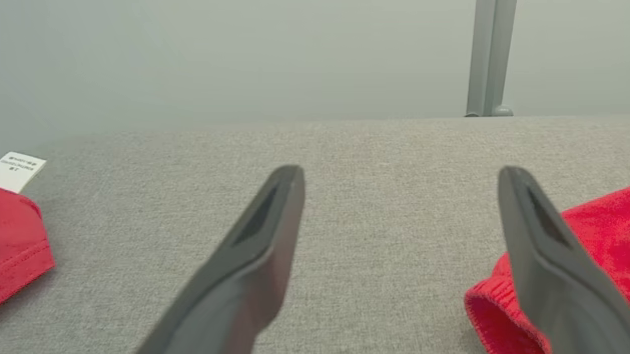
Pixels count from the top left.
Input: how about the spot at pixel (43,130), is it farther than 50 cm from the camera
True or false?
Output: true
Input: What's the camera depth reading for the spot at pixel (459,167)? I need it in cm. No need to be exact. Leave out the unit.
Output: 39
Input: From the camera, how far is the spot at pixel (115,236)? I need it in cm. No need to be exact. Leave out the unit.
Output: 35
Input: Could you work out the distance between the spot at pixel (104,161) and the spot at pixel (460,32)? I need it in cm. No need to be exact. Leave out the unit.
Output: 56
